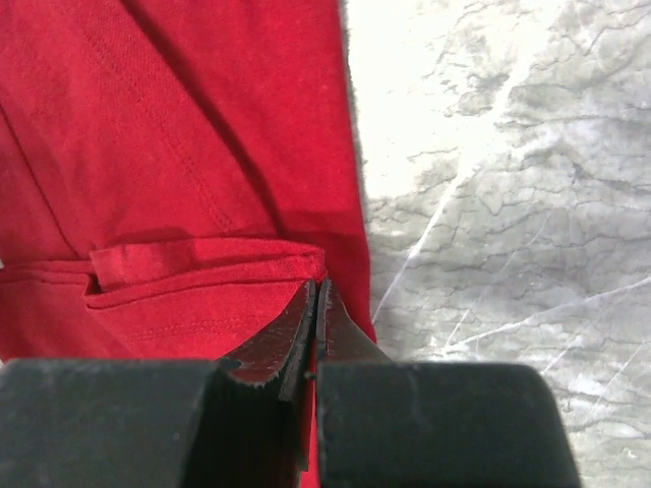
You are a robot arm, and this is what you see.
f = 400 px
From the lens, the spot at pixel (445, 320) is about 7.1 in away.
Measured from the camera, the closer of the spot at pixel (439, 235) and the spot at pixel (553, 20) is the spot at pixel (553, 20).
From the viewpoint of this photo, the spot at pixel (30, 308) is 9.5 in away.
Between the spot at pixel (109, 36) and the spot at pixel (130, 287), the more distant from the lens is the spot at pixel (130, 287).
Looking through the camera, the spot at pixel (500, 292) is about 6.6 in away.
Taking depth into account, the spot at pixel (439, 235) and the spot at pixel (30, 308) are 9.7 in apart.
